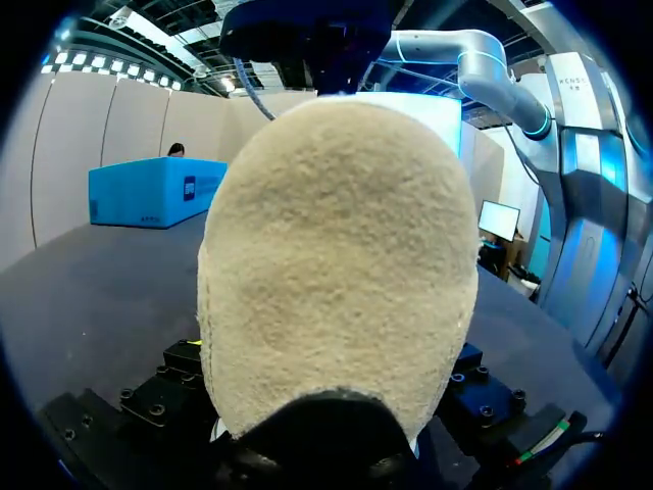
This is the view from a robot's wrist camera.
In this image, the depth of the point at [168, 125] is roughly 1.648 meters.
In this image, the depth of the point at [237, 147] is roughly 2.316 meters.
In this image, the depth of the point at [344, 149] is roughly 0.042 meters.
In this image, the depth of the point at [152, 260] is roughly 0.214 meters.
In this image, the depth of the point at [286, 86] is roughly 4.152 meters.
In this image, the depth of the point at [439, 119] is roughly 1.412 meters.
